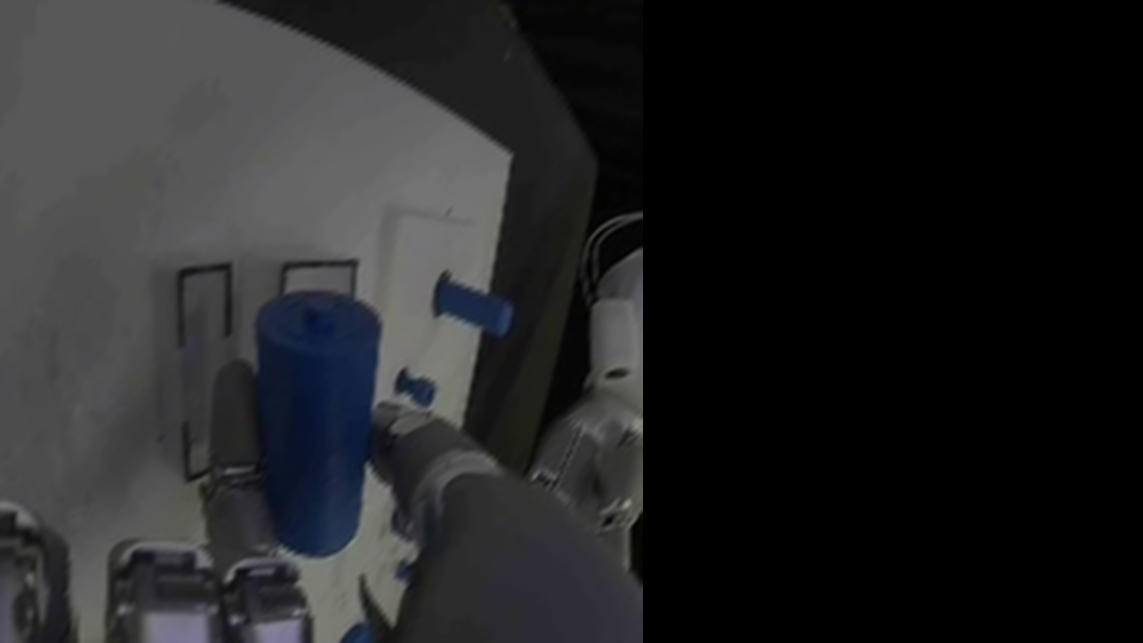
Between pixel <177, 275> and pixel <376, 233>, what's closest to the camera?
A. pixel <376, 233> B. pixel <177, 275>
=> B. pixel <177, 275>
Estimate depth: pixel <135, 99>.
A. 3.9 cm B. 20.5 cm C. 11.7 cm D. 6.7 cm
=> C. 11.7 cm
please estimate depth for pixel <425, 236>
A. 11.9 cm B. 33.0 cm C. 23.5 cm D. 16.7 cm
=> C. 23.5 cm
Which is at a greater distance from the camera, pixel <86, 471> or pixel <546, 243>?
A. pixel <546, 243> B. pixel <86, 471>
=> A. pixel <546, 243>
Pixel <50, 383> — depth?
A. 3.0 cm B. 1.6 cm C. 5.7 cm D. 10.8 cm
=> D. 10.8 cm
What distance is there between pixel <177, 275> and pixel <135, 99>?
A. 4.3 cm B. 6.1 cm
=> A. 4.3 cm
